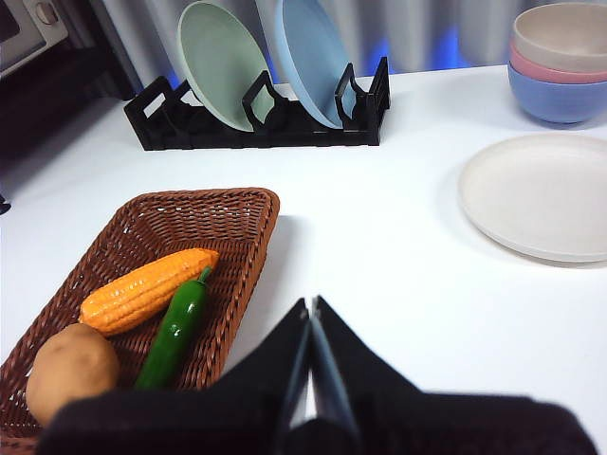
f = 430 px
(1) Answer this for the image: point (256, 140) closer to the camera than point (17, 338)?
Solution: no
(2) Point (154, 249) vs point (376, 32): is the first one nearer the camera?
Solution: yes
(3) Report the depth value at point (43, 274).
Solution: approximately 531 millimeters
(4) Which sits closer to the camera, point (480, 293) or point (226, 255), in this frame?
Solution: point (480, 293)
